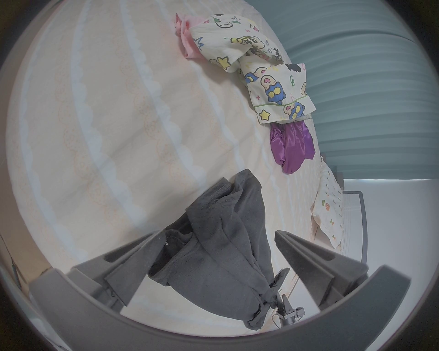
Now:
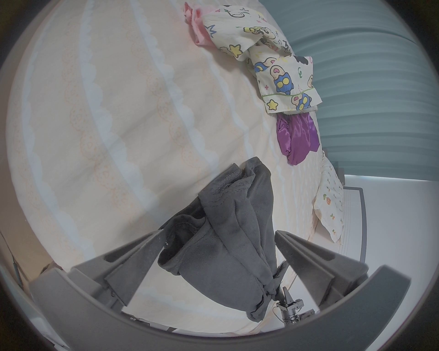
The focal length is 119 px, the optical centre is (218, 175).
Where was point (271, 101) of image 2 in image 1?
[263, 111]
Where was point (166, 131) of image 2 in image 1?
[153, 150]
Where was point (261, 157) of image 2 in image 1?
[253, 169]
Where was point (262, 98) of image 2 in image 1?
[254, 108]
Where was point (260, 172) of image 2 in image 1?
[251, 185]
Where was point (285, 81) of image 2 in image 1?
[277, 91]
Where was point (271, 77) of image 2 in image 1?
[262, 87]
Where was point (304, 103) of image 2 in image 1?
[297, 112]
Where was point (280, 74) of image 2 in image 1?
[271, 83]
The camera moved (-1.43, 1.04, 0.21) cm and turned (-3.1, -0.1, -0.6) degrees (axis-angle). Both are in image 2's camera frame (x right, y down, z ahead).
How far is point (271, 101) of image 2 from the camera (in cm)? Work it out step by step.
Match in image 1: (263, 111)
Lens distortion: too large to triangulate
Depth ~ 19.7 cm
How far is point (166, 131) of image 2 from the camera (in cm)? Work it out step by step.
Match in image 1: (153, 150)
Lens distortion: too large to triangulate
Depth ~ 10.8 cm
